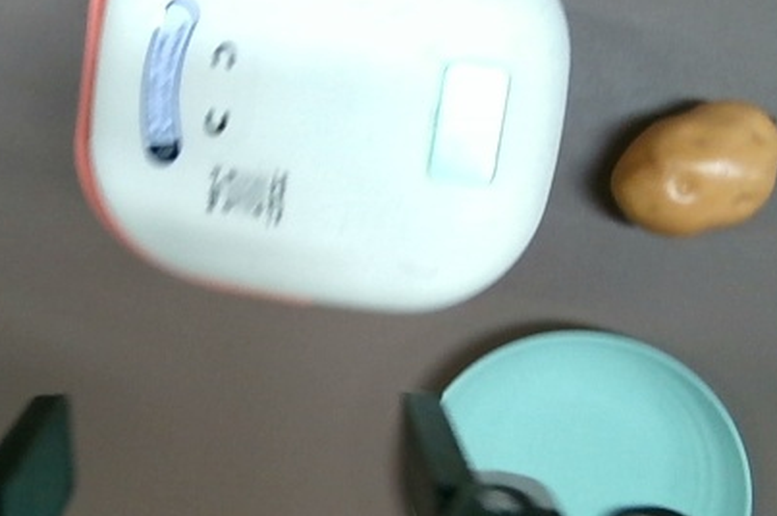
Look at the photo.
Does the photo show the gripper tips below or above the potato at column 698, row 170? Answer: below
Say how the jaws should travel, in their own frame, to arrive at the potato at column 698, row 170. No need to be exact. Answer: right: 0.23 meters, up: 0.01 meters and forward: 0.24 meters
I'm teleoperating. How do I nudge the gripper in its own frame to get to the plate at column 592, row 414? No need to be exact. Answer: right: 0.20 meters, down: 0.15 meters and forward: 0.29 meters
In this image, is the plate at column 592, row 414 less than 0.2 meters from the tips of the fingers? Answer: no
